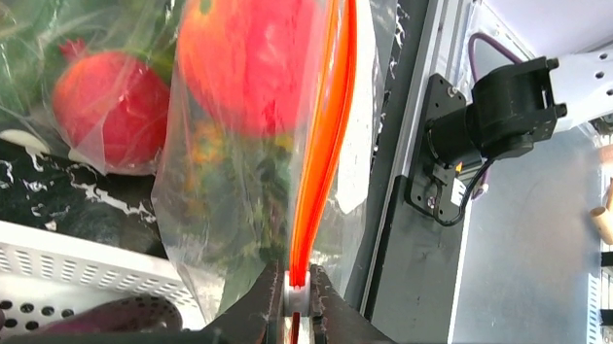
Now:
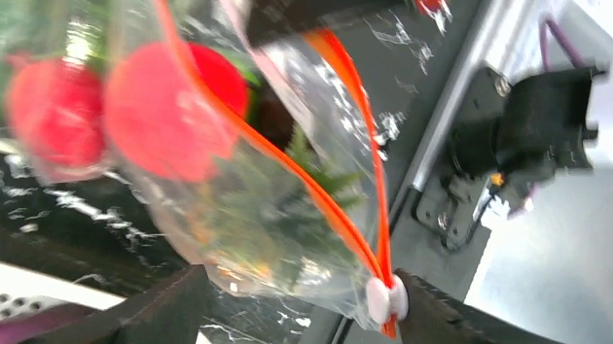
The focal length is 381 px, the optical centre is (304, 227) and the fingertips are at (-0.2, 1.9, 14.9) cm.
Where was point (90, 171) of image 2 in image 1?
[143, 165]
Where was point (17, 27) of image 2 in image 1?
[90, 17]
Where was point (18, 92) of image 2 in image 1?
[78, 80]
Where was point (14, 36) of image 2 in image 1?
[80, 24]
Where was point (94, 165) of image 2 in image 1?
[148, 159]
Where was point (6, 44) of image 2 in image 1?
[66, 31]
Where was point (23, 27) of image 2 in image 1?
[99, 17]
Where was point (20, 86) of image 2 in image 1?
[81, 73]
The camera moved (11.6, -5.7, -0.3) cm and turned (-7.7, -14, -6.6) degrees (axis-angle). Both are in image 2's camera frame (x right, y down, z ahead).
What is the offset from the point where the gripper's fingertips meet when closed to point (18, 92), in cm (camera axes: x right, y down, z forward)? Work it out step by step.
Match in image 1: (78, 80)
Lens distortion: small
Corrected for the turn = (78, 80) rotated by (7.7, 14, 6.6) degrees = (200, 17)
Parallax in x = 200 - 18 = 182 px
Pixels from centre = 200 - 304 = -104 px
Depth = (focal length * move right - pixels from centre * move ahead) / parallax = (381 * 11.6 - (-104) * (-0.3)) / 182 = (4419.6 - 31.2) / 182 = 4388.4 / 182 = 24.1 cm
Right of the camera ~ -18.3 cm
Down from the camera ~ -8.6 cm
From the fingertips = (right, down, depth) - fingertips = (-18.3, -8.6, 24.1) - (-0.2, 1.9, 14.9) = (-18.1, -10.5, 9.2) cm
Between the fingers? no
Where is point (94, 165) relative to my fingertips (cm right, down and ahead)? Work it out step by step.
Match in image 1: (148, 159)
Lens distortion: small
Corrected for the turn = (148, 159) rotated by (7.7, 14, 6.6) degrees = (256, 99)
Parallax in x = 256 - 94 = 162 px
Pixels from centre = 256 - 304 = -48 px
Depth = (focal length * move right - pixels from centre * move ahead) / parallax = (381 * 11.6 - (-48) * (-0.3)) / 162 = (4419.6 - 14.4) / 162 = 4405.2 / 162 = 27.2 cm
Right of the camera = (x - centre x) * depth / focal length = (94 - 304) * 27.2 / 381 = -15.0 cm
Down from the camera = (y - centre y) * depth / focal length = (165 - 227) * 27.2 / 381 = -4.4 cm
From the fingertips = (right, down, depth) - fingertips = (-15.0, -4.4, 27.2) - (-0.2, 1.9, 14.9) = (-14.8, -6.3, 12.3) cm
Between the fingers? no
